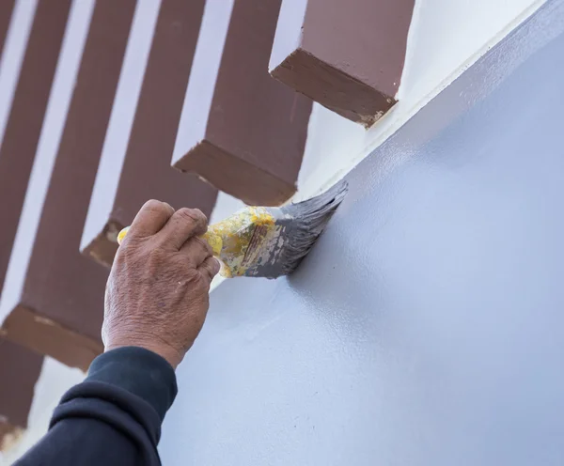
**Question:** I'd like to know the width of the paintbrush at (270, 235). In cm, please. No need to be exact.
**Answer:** About 6 cm, judging by the image.

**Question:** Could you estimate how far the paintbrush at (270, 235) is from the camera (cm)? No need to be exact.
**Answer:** Looks like 120 cm.

